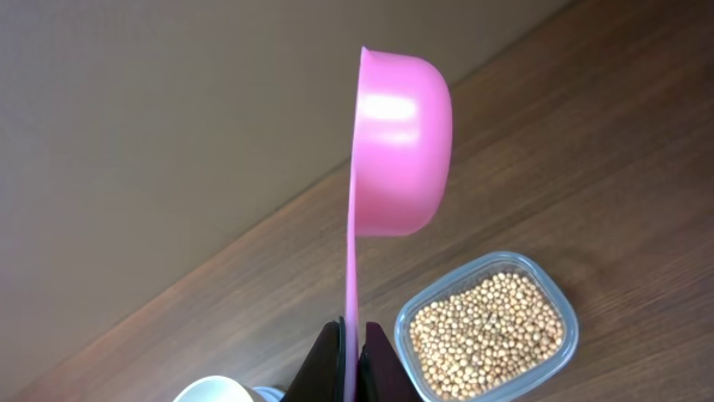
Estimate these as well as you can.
Give me the range from the camera to the spot at pixel (x=324, y=312). I need it in centimeters. 53.5
Give me the range from the camera to the spot at pixel (x=274, y=372). I need it in centimeters. 53.0
Give me the range from the camera to the spot at pixel (x=544, y=111). I need it in centimeters. 51.3
Give me the range from the camera to the spot at pixel (x=305, y=343). I need it in centimeters. 52.7
Give me the range from the camera to the spot at pixel (x=583, y=321). I need it in centimeters. 38.8
Give me the range from the camera to the spot at pixel (x=127, y=378). I need it in centimeters. 66.3
What's the z-distance of the spot at pixel (x=696, y=244) from the camera (centimeters)? 37.1
Can you estimate how far the spot at pixel (x=127, y=378) is from the spot at pixel (x=324, y=312) (centimeters)? 40.6
